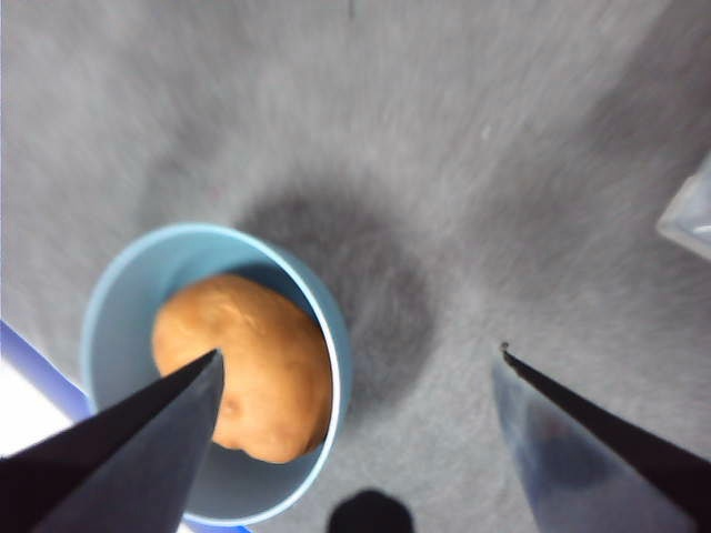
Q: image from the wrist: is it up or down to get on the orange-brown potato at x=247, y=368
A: Down
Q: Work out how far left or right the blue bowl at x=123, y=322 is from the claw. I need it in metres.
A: Left: 0.109 m
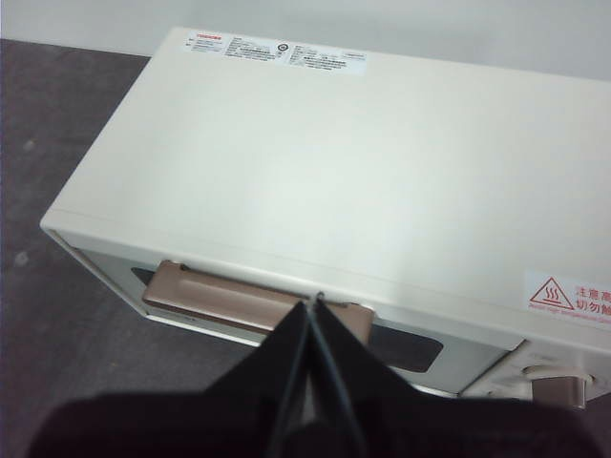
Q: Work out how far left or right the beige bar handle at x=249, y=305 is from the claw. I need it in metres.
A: Left: 0.036 m
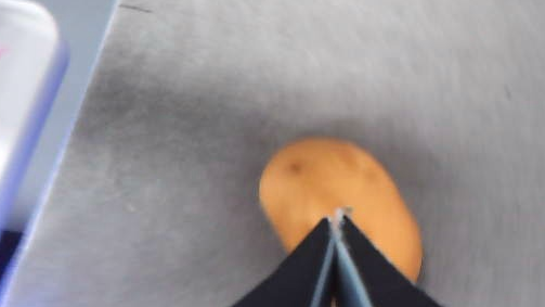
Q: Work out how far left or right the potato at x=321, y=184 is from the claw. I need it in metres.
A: Left: 0.008 m
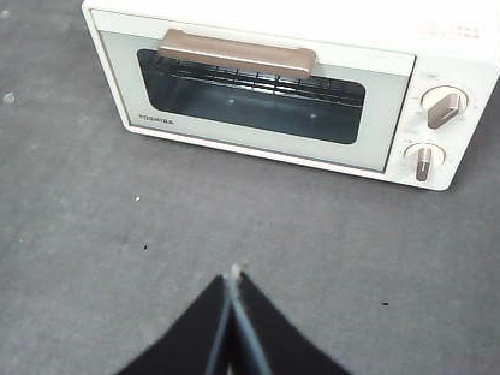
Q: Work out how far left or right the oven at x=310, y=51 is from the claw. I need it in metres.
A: Right: 0.064 m
